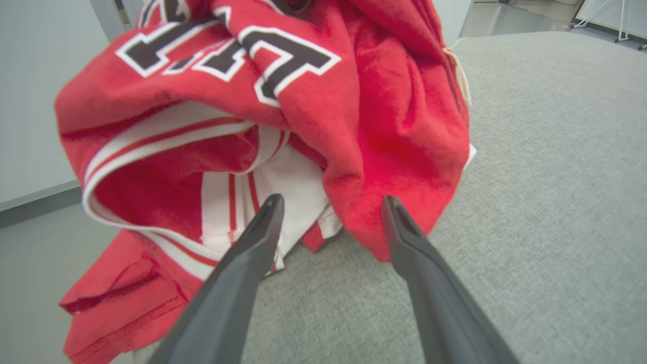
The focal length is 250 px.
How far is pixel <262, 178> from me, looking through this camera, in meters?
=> The depth is 0.135 meters.
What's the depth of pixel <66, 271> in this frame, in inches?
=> The depth is 19.9 inches.
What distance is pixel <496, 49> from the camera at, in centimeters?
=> Looks like 39.9 centimeters.
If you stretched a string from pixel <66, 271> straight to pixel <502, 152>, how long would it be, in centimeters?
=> 80.0 centimeters or so.
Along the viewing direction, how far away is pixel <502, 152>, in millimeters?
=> That's 200 millimeters.
